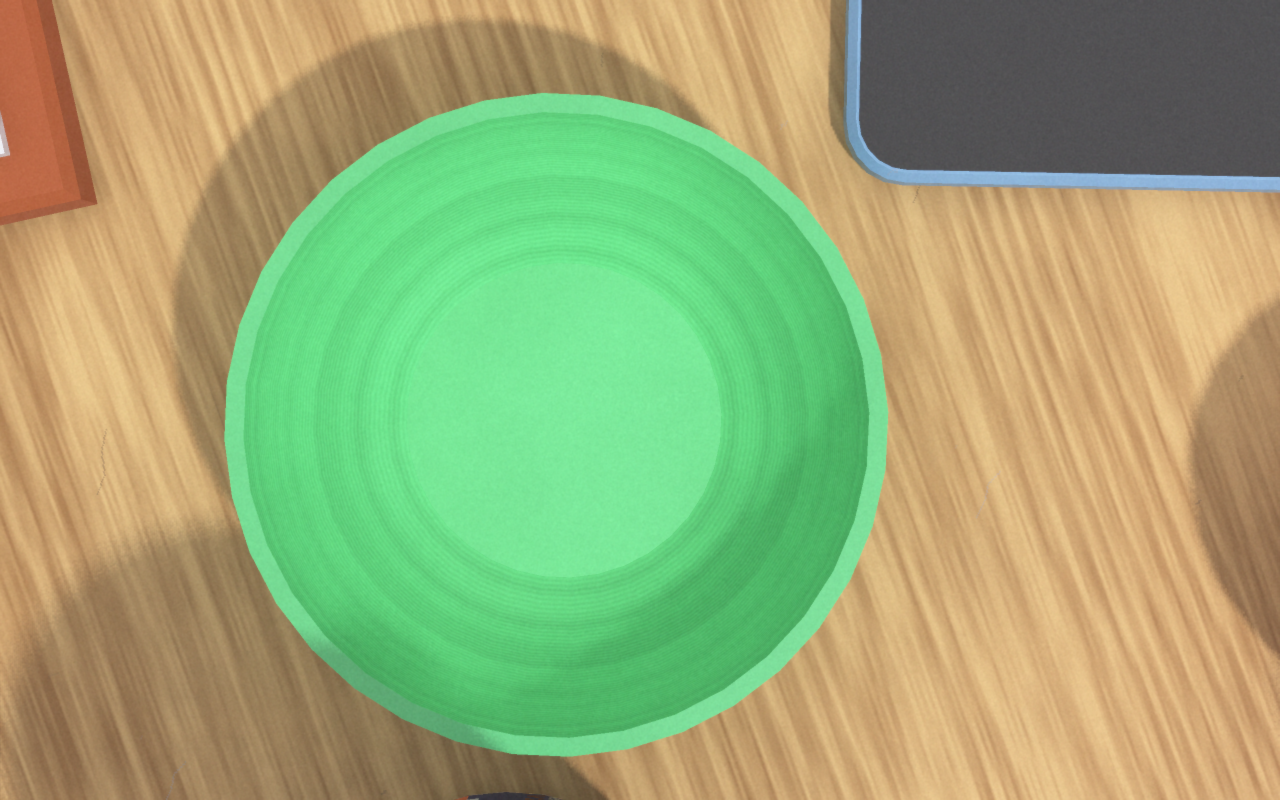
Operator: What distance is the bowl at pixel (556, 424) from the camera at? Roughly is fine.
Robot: 34 cm
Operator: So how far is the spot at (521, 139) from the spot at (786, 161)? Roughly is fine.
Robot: 5 cm
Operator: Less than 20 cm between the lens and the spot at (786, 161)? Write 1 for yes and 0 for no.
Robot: 0
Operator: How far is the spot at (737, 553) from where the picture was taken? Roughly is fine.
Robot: 33 cm
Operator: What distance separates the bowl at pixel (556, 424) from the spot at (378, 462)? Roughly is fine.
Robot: 3 cm
